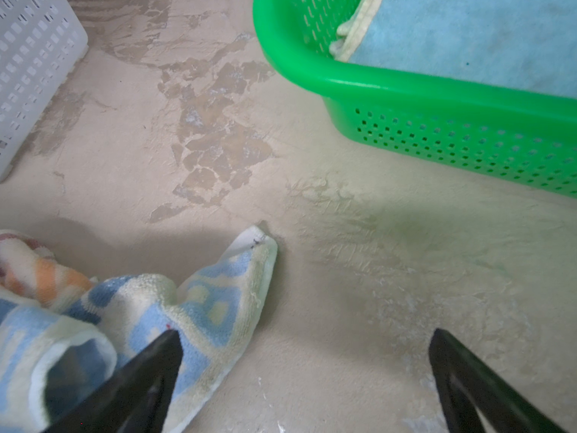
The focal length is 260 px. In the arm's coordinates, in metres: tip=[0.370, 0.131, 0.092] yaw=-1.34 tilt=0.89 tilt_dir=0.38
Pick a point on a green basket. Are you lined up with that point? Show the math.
Green basket: at (546, 157)
Where the gripper would land if lowered straight down: (325, 337)
Gap right in the image: about 0.118 m
Gap up in the image: about 0.076 m
Image right, in the arm's axes = (cos(yaw), sin(yaw)) = (cos(-1.34), sin(-1.34)) = (0.229, -0.973)
Image up, in the arm's axes = (-sin(yaw), cos(yaw)) = (0.973, 0.229)
Move = gap right * image right + gap up * image up = 0.118 * (0.229, -0.973) + 0.076 * (0.973, 0.229) = (0.101, -0.097) m
New position = tip + move = (0.370, 0.131) + (0.101, -0.097) = (0.471, 0.034) m
Distance to move = sqrt(0.101^2 + (-0.097)^2) = 0.140 m
Lined up (within 0.02 m)? 0.140 >= 0.02, so no
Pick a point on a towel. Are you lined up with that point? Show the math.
Towel: at (44, 335)
Where the gripper would land if lowered straight down: (325, 337)
Gap right in the image: about -0.134 m
Gap up in the image: about 0.003 m
Image right, in the arm's axes = (cos(yaw), sin(yaw)) = (cos(-1.34), sin(-1.34)) = (0.229, -0.973)
Image up, in the arm's axes = (-sin(yaw), cos(yaw)) = (0.973, 0.229)
Move = gap right * image right + gap up * image up = -0.134 * (0.229, -0.973) + 0.003 * (0.973, 0.229) = (-0.028, 0.131) m
New position = tip + move = (0.370, 0.131) + (-0.028, 0.131) = (0.342, 0.262) m
Distance to move = sqrt((-0.028)^2 + 0.131^2) = 0.134 m
Lined up (within 0.02 m)? 0.134 >= 0.02, so no
